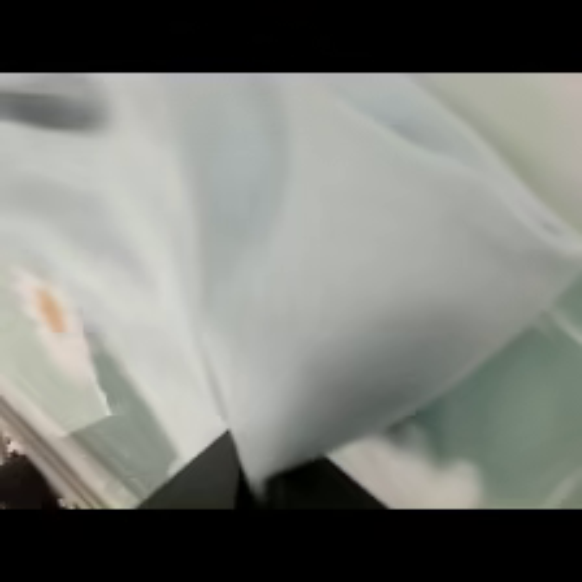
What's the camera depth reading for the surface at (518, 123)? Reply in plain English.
The surface at (518, 123) lies at roughly 14 centimeters from the camera.
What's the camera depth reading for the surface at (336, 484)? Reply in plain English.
The surface at (336, 484) lies at roughly 14 centimeters from the camera.
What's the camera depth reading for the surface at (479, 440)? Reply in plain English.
The surface at (479, 440) lies at roughly 18 centimeters from the camera.
